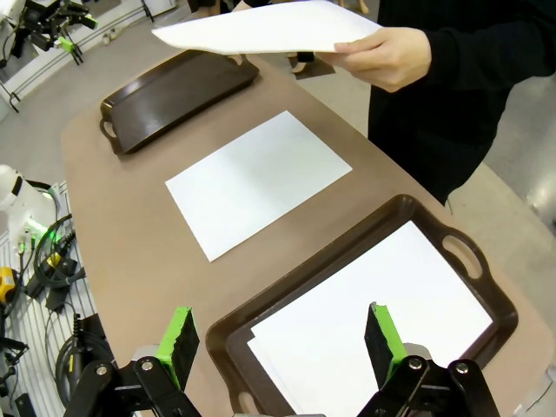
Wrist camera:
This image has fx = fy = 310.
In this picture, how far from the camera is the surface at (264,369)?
0.401 metres
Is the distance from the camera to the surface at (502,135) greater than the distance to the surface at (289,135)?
Yes
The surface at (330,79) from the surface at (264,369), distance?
2.072 metres
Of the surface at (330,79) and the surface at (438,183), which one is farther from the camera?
The surface at (330,79)
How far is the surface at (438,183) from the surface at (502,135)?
1.405 metres
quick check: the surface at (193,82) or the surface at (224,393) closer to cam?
The surface at (224,393)
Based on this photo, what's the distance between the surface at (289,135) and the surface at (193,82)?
0.338 metres
